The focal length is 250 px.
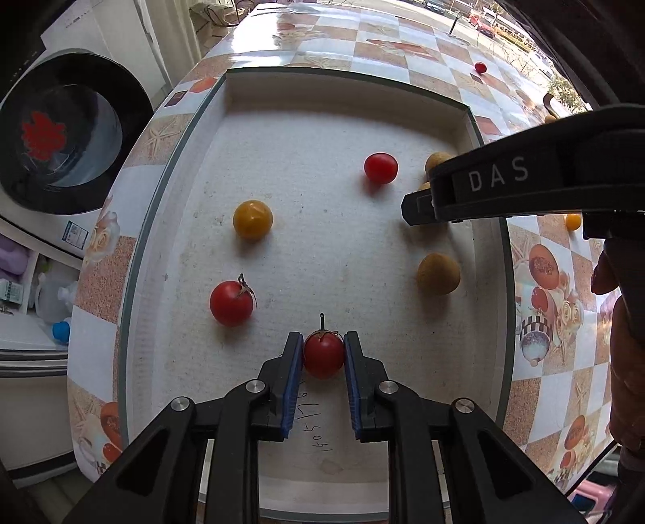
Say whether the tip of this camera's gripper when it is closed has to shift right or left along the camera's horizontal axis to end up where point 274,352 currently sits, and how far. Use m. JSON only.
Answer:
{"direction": "left", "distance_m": 0.026}

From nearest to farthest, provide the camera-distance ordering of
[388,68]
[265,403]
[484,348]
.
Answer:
[265,403], [484,348], [388,68]

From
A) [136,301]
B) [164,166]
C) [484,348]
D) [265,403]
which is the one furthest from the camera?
[164,166]

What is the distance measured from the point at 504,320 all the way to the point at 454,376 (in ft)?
0.152

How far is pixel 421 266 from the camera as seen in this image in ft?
0.426

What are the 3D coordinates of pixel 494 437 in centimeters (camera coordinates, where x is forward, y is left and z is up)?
(4.8, -4.9, -4.7)

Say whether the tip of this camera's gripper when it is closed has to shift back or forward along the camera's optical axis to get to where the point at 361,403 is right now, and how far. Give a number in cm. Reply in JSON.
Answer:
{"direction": "back", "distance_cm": 5.8}

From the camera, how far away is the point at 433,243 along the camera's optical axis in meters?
0.148

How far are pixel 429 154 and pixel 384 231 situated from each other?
0.085 meters

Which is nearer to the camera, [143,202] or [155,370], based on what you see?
[155,370]

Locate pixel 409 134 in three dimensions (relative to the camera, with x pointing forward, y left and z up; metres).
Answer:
(0.170, -0.069, 0.115)

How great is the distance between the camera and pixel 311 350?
0.113 meters

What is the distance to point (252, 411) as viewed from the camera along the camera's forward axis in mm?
68

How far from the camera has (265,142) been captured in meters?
0.158

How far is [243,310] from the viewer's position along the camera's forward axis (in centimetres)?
11.5

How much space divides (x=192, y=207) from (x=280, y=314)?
9.2 cm

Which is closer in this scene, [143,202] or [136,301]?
[136,301]

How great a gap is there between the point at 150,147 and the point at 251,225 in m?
0.147

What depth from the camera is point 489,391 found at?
0.367 ft

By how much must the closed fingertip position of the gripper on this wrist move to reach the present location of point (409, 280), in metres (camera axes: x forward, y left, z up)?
(0.010, -0.050, 0.032)

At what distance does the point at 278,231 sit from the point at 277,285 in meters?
0.032

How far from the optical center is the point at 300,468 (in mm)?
111

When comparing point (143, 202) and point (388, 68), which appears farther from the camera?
point (388, 68)

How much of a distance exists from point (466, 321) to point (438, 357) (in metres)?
0.031

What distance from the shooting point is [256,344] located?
0.413 ft

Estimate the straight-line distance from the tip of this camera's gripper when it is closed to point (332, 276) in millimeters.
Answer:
35

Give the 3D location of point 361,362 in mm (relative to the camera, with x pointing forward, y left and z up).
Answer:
(94, -15, -35)
